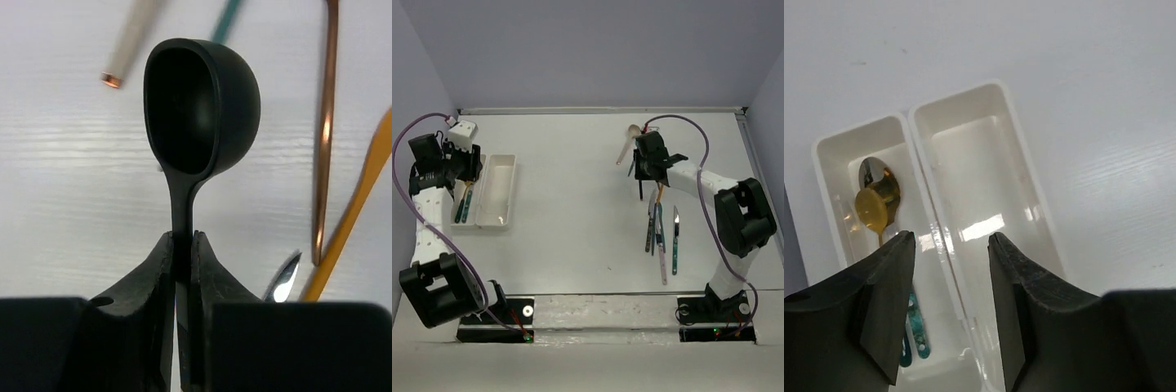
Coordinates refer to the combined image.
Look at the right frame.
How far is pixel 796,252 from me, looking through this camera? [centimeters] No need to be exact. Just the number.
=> 35
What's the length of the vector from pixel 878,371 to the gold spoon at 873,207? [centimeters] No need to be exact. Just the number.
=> 26
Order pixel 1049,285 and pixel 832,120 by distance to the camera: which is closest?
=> pixel 1049,285
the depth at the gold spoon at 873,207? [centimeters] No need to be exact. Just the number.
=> 33
